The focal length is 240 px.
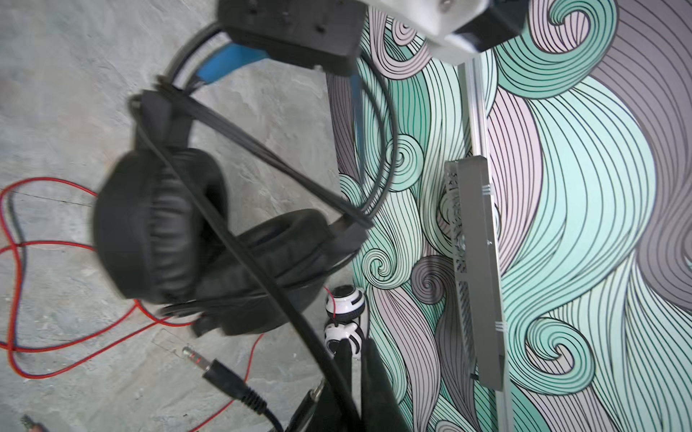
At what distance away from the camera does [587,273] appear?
1.537 feet

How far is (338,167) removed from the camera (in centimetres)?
74.9

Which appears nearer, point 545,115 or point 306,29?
point 306,29

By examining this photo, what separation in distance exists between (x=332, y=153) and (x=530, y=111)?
18.68 inches

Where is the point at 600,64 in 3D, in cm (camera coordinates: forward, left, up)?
(43.0, -43.3, 24.7)

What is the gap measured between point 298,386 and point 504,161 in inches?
25.44

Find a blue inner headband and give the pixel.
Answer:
(224, 63)

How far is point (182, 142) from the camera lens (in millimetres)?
170

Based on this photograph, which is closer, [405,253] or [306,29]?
[306,29]

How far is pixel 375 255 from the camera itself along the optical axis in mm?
728

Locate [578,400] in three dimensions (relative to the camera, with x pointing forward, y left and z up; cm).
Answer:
(49.5, -45.3, -36.1)

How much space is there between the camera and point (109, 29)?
1.075ft

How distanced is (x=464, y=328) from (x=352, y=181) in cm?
45.7

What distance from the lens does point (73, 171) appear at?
29.2 centimetres

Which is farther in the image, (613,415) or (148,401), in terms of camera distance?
(613,415)

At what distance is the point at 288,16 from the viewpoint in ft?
0.372

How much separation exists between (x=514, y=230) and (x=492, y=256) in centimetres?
7.3

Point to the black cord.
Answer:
(262, 276)

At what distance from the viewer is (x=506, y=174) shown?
526mm
